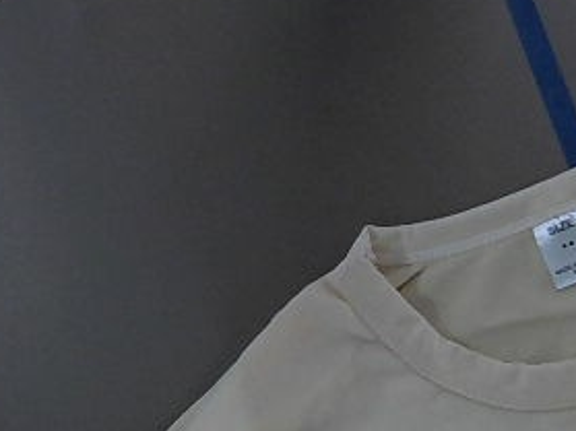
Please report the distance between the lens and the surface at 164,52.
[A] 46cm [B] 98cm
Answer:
[A] 46cm
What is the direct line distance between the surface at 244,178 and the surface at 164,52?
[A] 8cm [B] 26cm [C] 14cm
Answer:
[A] 8cm
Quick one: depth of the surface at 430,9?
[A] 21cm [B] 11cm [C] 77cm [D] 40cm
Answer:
[D] 40cm
